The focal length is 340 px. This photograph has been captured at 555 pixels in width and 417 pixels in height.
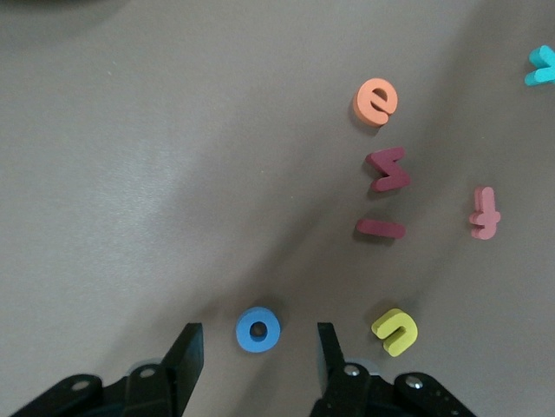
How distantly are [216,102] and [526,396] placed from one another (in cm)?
28.3

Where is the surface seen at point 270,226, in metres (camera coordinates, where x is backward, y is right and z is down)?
(-0.198, -0.006, 0.008)

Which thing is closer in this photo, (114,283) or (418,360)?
(114,283)

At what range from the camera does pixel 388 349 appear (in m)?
0.207

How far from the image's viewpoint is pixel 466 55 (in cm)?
21.6

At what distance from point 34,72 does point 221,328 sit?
0.563ft

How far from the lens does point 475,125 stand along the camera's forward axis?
21.8 cm

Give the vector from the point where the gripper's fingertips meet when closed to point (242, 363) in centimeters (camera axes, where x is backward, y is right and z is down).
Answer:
(-3.4, -1.2, 2.7)

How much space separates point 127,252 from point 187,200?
44 mm

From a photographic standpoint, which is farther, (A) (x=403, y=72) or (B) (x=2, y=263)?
(A) (x=403, y=72)

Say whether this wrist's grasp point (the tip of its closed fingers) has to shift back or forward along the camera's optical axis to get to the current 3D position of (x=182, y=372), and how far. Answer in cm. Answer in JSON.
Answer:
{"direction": "back", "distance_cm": 3.7}

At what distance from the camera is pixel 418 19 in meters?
0.209

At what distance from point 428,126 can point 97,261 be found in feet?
0.699

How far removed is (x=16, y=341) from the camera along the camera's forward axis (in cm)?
17.8

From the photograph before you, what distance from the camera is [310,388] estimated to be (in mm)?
205

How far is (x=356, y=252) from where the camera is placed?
0.681ft

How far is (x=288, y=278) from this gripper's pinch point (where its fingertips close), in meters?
0.046

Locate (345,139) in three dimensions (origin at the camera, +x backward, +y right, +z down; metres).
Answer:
(-0.204, 0.040, -0.044)

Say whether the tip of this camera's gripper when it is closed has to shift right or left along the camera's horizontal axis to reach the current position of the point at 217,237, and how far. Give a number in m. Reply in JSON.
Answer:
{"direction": "left", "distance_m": 0.026}

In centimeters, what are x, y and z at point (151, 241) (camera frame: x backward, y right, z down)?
(-18.8, -7.2, 1.7)

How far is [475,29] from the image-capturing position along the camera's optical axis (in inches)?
8.50

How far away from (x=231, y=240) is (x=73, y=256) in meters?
0.086

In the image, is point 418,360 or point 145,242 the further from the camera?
point 418,360

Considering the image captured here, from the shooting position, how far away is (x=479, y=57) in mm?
217

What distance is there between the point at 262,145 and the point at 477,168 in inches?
5.61
